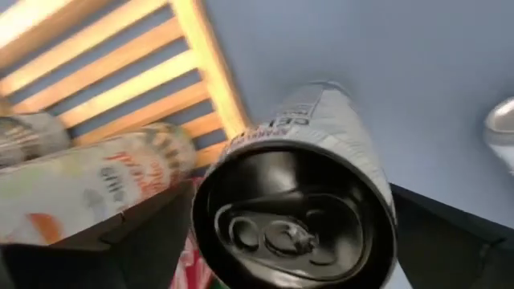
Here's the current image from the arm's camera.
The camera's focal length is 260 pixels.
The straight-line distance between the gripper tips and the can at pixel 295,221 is 3.7 centimeters.
